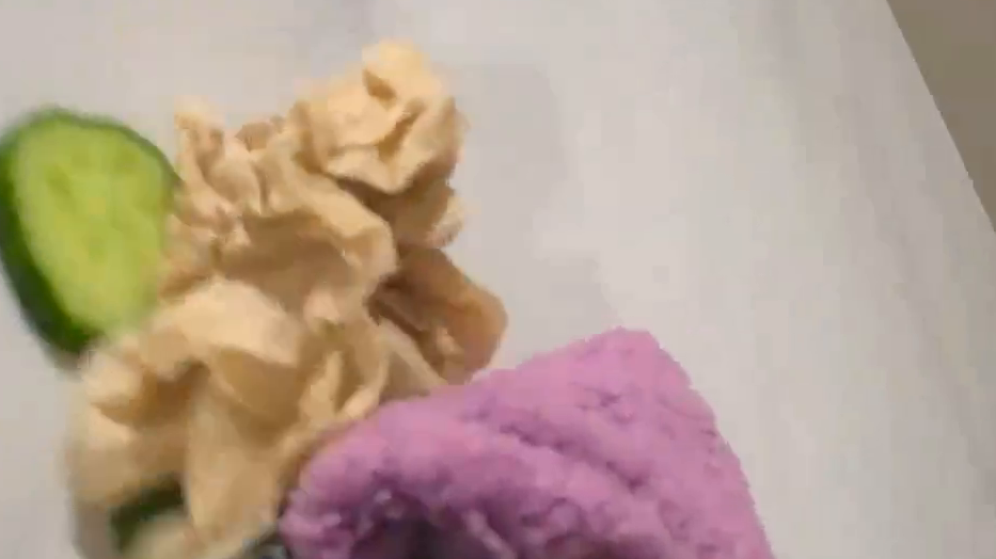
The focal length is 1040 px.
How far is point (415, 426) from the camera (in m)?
0.103
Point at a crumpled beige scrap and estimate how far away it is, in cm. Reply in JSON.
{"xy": [296, 299], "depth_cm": 11.7}
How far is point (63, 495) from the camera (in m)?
0.108
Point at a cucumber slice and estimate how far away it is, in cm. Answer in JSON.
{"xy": [79, 225], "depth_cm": 11.8}
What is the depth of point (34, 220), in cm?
11.3
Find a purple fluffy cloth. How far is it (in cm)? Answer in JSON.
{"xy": [569, 490], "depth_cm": 10.4}
